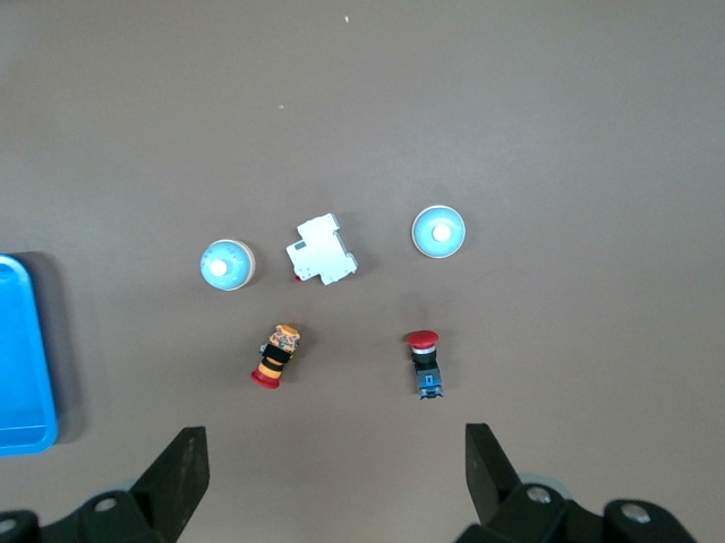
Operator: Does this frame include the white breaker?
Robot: Yes
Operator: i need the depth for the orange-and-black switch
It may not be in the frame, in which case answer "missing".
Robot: 540 millimetres
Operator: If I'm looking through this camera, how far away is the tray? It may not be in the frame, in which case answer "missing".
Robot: 585 millimetres
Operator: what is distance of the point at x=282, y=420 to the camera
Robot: 580 millimetres
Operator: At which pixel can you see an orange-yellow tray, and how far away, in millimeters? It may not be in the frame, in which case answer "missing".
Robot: missing
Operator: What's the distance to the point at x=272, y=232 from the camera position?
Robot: 548 millimetres
